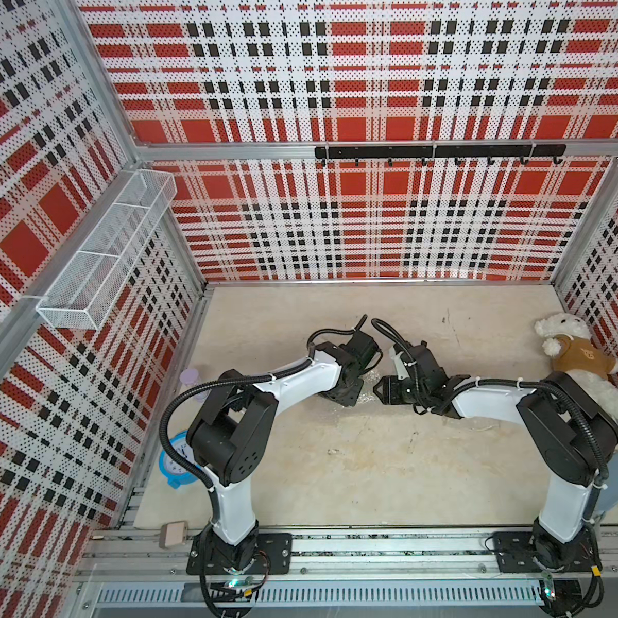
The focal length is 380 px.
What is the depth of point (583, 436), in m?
0.500
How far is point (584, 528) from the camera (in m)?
0.646
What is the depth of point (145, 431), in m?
0.959
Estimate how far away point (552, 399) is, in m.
0.554
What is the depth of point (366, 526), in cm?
79.0
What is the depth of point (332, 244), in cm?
118.4
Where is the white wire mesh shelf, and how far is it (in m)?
(121, 232), 0.815 m
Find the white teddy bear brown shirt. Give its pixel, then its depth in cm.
(567, 339), 98.0 cm
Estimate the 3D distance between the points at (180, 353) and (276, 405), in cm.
74.5
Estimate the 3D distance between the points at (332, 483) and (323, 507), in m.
0.051
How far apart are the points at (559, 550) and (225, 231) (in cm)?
110.2
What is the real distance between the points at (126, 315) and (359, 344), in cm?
57.9
